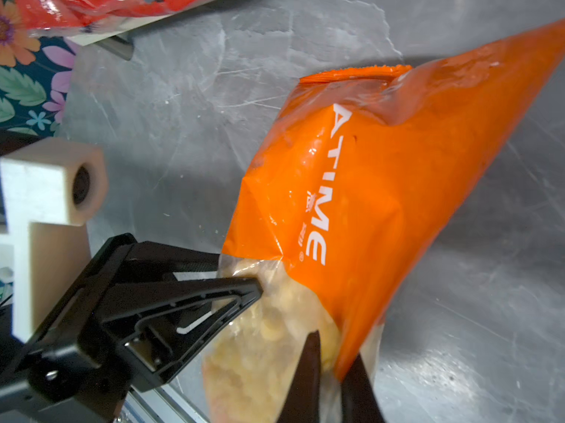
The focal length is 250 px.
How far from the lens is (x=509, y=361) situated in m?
0.145

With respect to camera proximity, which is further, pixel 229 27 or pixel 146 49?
pixel 146 49

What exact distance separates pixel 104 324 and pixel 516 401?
0.247m

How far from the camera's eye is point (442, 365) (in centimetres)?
16.7

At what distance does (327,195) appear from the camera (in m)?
0.113

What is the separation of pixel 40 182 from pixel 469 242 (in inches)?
9.42

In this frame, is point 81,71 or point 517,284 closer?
point 517,284

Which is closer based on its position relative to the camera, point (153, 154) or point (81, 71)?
point (153, 154)

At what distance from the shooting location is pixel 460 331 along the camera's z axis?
161mm

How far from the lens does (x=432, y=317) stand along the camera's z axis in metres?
0.172

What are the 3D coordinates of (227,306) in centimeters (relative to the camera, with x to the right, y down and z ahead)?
(-3.3, 5.7, 17.0)

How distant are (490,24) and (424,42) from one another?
46 mm

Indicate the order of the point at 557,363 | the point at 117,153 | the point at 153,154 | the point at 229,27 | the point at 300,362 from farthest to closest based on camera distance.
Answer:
the point at 117,153
the point at 153,154
the point at 229,27
the point at 557,363
the point at 300,362

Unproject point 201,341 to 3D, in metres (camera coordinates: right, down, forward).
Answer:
(-0.049, 0.076, 0.171)

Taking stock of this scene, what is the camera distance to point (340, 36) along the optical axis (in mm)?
223

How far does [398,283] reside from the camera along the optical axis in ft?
0.235

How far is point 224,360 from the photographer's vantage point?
0.589 ft

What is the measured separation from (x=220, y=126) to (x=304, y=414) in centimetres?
29.5

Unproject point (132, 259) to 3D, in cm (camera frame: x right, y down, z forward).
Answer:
(-9.0, 2.7, 17.6)

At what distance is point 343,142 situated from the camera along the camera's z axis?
0.346ft

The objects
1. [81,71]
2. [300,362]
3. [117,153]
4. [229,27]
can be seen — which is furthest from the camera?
[81,71]

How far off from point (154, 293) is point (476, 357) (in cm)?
21.1
